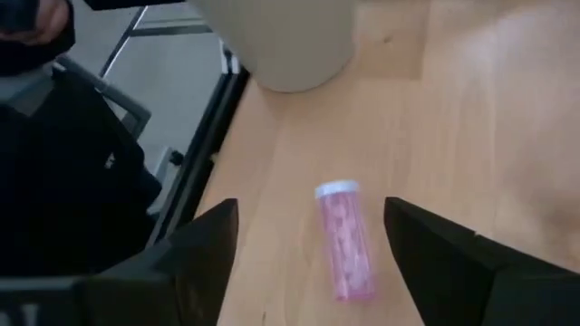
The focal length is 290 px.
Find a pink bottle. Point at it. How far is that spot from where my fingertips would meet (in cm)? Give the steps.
Where the fingertips would meet: at (317, 212), depth ≈ 10.9 cm
Pink bottle: at (337, 193), depth ≈ 18.2 cm
Forward = object depth - fingertip depth = 18.2 - 10.9 = 7.3 cm
Right of the fingertips ≈ 1.9 cm
Down from the fingertips ≈ 0.0 cm
Distance = √(forward² + right² + down²) = √(7.3² + 1.9² + 0.0²) = 7.5 cm
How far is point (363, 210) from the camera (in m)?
0.18
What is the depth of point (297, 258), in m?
0.18
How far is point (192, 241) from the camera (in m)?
0.07
